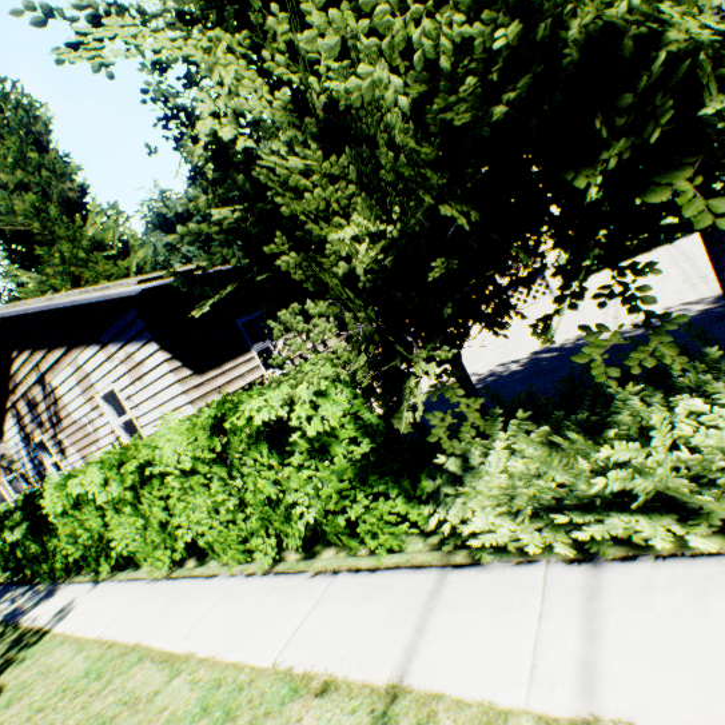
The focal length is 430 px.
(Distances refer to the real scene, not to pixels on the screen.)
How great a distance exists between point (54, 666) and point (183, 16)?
7.80 meters

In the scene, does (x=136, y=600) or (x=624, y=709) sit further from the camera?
(x=136, y=600)

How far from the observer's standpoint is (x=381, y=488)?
423 cm

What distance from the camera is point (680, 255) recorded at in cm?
1101

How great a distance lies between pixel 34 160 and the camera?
1893 cm

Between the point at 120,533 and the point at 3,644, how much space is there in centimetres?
345

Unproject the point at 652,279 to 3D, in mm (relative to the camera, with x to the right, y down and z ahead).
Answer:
(6557, -1869, 10147)

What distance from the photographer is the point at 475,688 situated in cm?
262

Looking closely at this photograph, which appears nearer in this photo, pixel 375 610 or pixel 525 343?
pixel 375 610

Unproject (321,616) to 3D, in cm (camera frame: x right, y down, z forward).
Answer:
(-40, 240, 397)

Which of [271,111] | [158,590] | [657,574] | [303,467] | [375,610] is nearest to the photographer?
[657,574]

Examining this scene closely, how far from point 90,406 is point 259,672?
866 cm

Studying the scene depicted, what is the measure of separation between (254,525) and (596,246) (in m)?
4.82

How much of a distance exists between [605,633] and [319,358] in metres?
2.40

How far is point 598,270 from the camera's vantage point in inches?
563

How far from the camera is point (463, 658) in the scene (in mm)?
2852

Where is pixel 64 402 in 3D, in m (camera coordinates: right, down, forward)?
(-7.63, 1.03, 10.49)

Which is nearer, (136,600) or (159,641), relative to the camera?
(159,641)

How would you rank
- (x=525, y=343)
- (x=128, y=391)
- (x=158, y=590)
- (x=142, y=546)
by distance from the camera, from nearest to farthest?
(x=158, y=590) < (x=142, y=546) < (x=128, y=391) < (x=525, y=343)

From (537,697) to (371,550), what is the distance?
2588mm

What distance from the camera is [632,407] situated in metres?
3.38

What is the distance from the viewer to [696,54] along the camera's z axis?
2.05m

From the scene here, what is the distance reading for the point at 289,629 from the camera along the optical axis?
3999 mm
